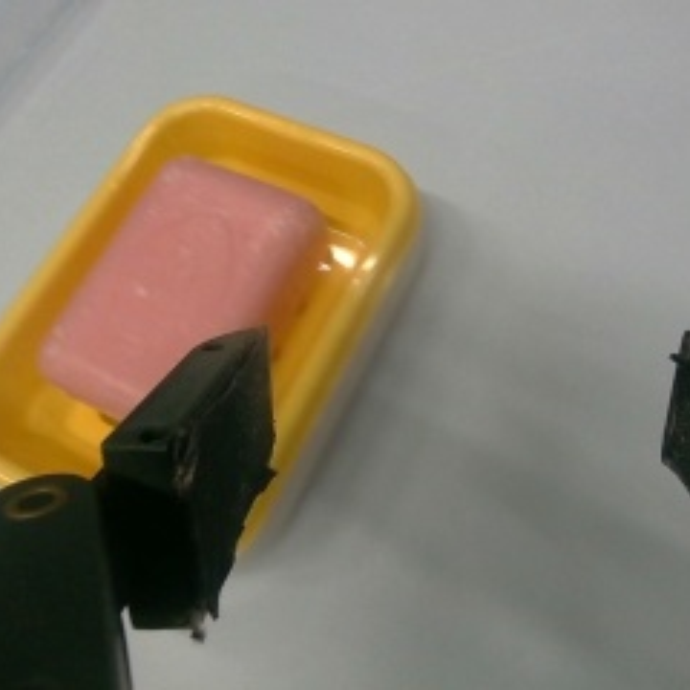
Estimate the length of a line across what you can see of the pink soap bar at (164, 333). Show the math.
Physical span ≈ 7.6 cm
Opposite edges: (109, 416), (264, 184)
Span in the image = √((264 - 109)² + (416 - 184)²) = 279 px
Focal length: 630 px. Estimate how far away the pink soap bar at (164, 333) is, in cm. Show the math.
Distance from the camera = focal length · physical span / span in the image = 630 · 7.6 / 279 = 17.2 cm
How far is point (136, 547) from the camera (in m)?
0.071
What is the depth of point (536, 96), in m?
0.236
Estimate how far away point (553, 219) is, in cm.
21.5
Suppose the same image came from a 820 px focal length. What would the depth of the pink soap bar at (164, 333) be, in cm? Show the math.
Distance from the camera = focal length · physical span / span in the image = 820 · 7.6 / 279 = 22.3 cm
